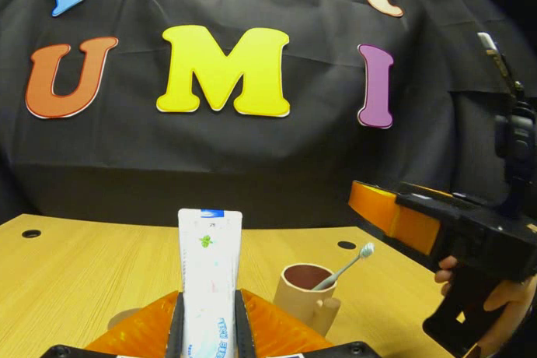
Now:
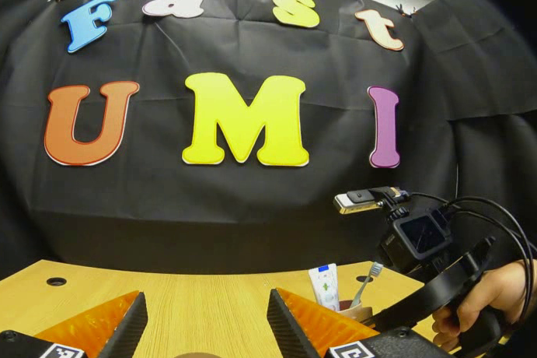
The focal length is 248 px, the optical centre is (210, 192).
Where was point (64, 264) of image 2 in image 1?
[42, 217]
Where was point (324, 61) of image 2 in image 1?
[313, 18]
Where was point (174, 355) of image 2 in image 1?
[123, 302]
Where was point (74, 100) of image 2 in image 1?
[55, 58]
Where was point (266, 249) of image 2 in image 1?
[243, 202]
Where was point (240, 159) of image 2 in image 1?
[216, 107]
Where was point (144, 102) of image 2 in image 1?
[121, 55]
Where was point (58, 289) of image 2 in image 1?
[31, 241]
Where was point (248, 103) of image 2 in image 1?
[226, 53]
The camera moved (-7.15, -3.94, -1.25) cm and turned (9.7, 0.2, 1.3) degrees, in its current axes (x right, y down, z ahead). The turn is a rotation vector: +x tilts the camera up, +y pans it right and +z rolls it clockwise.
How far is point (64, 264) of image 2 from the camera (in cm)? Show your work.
Match in image 1: (42, 217)
Lens distortion: too large to triangulate
Depth by eye ≈ 60.3 cm
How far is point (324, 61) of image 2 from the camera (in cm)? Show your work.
Match in image 1: (313, 18)
Lens distortion: too large to triangulate
Depth by eye ≈ 65.6 cm
